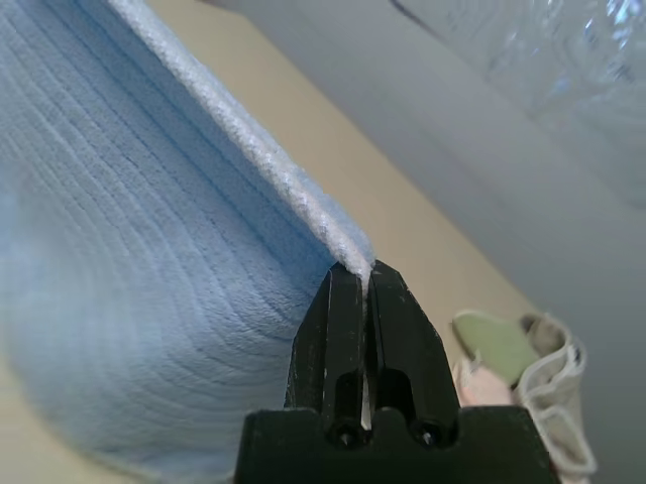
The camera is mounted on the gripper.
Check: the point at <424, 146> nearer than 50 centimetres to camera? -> No
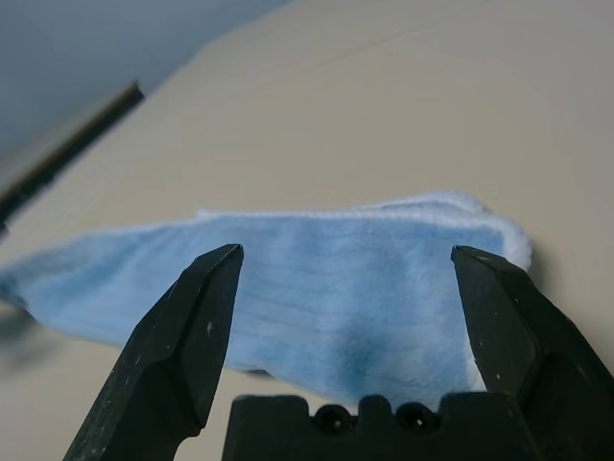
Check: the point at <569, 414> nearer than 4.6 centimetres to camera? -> No
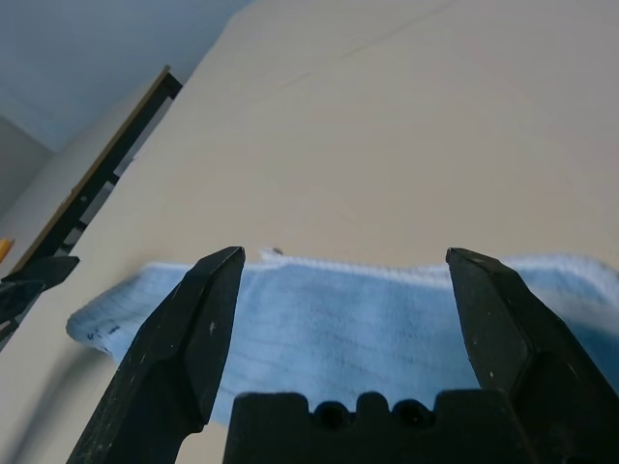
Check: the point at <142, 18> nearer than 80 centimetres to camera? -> No
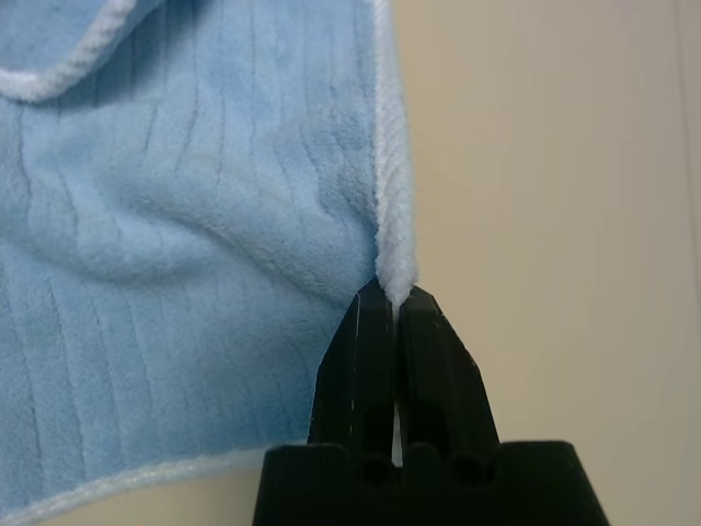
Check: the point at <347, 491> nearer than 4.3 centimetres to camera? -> No
